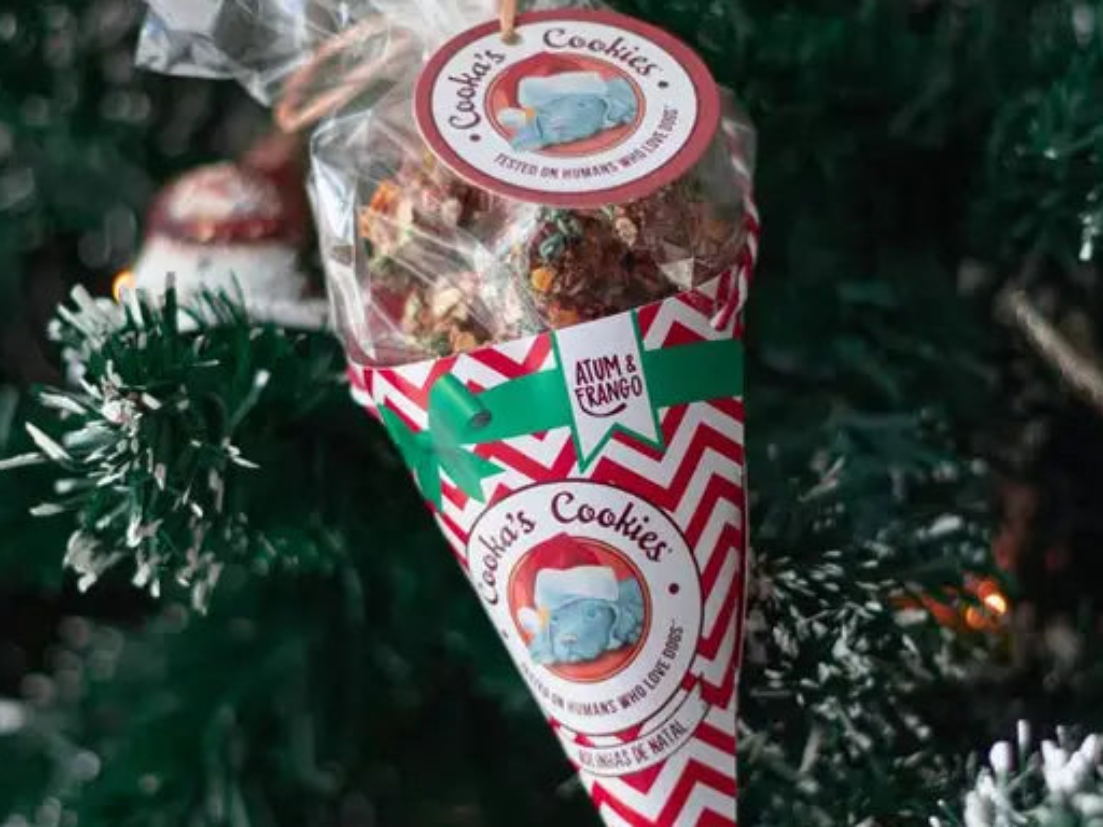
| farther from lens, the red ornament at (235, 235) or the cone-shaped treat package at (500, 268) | the red ornament |
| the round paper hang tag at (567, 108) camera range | 0.461 m |
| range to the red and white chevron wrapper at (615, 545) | 0.458 m |
